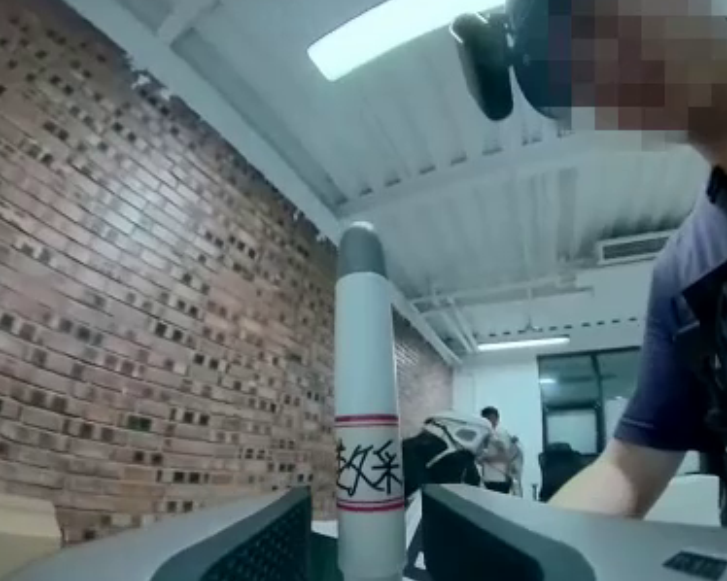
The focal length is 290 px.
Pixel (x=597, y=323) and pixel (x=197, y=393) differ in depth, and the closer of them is pixel (x=197, y=393).
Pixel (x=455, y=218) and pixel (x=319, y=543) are 244 centimeters apart.
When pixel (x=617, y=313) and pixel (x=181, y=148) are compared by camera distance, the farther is pixel (x=617, y=313).
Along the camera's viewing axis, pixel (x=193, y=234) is 118 centimeters out.
